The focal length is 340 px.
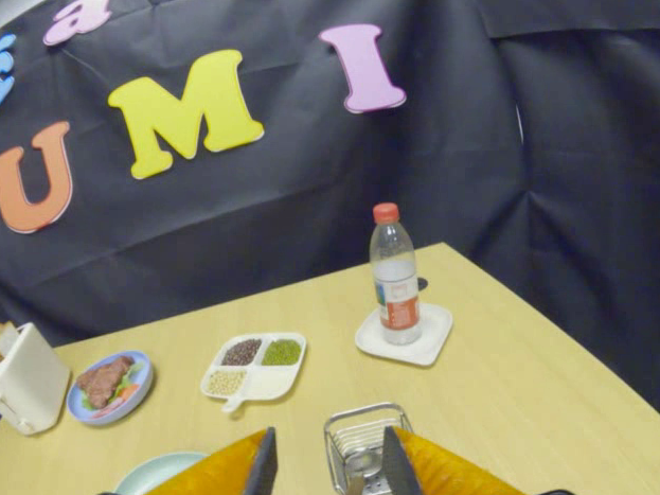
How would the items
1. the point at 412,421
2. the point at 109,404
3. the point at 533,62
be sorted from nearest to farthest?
the point at 412,421
the point at 109,404
the point at 533,62

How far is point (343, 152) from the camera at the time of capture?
0.826 meters

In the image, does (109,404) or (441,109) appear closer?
(109,404)

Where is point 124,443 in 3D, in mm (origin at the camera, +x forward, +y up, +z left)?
(349, -317, 310)

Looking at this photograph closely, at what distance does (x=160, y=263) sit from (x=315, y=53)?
737 millimetres

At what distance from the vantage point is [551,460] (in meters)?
0.213

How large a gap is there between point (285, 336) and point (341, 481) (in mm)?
345

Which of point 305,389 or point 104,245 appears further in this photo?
point 104,245

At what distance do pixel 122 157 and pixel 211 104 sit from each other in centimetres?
26.9

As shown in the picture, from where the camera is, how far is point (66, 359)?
593mm

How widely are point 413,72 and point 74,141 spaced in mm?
917

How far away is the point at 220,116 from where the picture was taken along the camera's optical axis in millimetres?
755

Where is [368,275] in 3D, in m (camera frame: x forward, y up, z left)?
(0.722, -0.066, -0.081)

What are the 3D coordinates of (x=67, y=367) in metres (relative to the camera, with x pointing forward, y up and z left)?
(0.522, -0.270, 0.572)

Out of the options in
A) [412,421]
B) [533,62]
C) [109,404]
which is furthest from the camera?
[533,62]

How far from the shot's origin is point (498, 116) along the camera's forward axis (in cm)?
78.5

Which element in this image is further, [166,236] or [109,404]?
[166,236]

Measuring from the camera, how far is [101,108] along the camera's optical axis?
0.665 metres

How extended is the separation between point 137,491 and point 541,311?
3.645ft

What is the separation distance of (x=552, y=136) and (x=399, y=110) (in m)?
0.409

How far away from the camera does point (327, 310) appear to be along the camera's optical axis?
0.616 m

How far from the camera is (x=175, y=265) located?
0.819 metres

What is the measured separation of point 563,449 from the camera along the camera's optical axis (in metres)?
0.219
